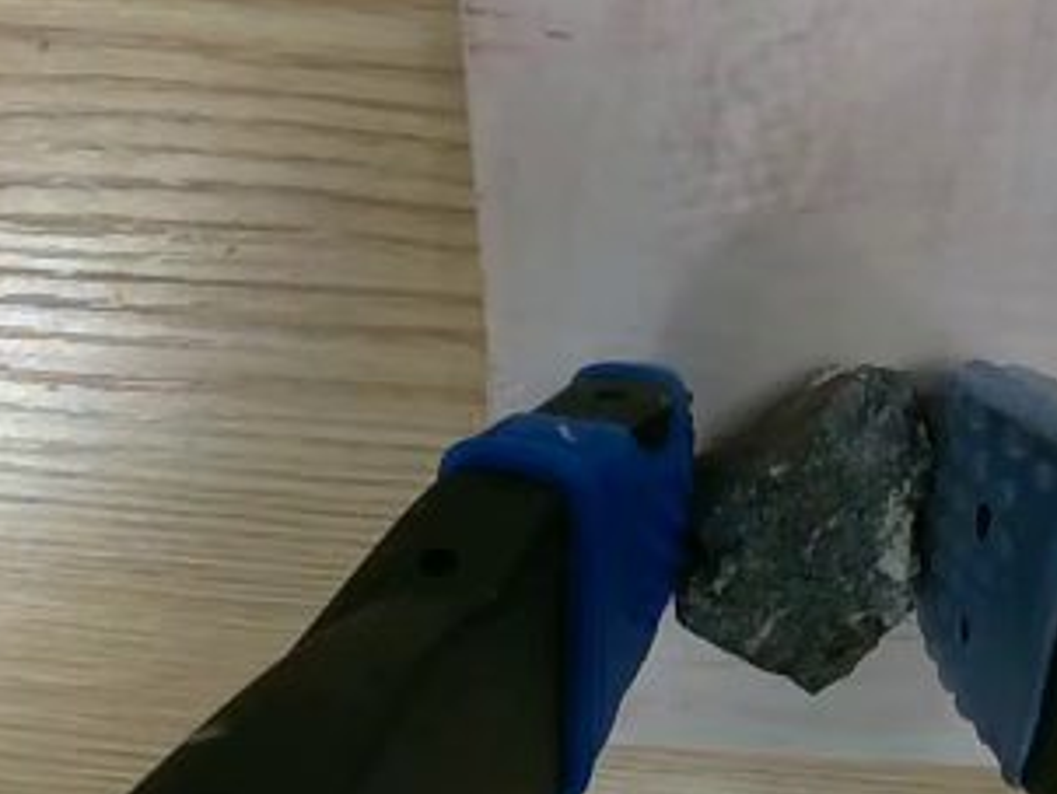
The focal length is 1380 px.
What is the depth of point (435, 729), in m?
0.09
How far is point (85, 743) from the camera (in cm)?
15.9
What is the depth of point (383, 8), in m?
0.12
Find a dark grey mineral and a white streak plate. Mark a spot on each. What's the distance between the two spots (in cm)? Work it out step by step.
Dark grey mineral: pixel (810, 533), depth ≈ 12.7 cm
White streak plate: pixel (918, 138), depth ≈ 10.3 cm
Difference in the image plane ≈ 3.2 cm
Depth difference = 12.7 - 10.3 = 2.4 cm
Distance = √(difference in the image plane² + depth difference²) = √(3.2² + 2.4²) = 4.0 cm
